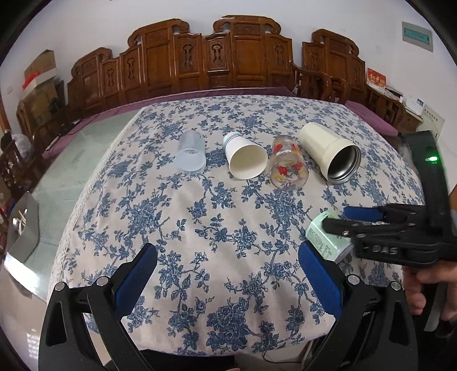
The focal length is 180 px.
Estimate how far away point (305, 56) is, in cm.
100.1
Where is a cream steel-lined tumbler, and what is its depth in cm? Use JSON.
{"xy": [331, 153], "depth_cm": 25.8}
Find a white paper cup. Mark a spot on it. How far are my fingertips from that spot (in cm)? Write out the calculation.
Where the fingertips would meet: pixel (227, 239), depth ≈ 13.1 cm
White paper cup: pixel (246, 160), depth ≈ 29.4 cm
Ahead = object depth − fingertip depth = 29.4 − 13.1 = 16.3 cm
Right of the fingertips ≈ 3.1 cm
Down from the fingertips ≈ -9.2 cm
Total distance = √(ahead² + right² + down²) = √(16.3² + 3.1² + (-9.2)²) = 19.0 cm
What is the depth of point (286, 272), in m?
0.201
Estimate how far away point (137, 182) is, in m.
0.319
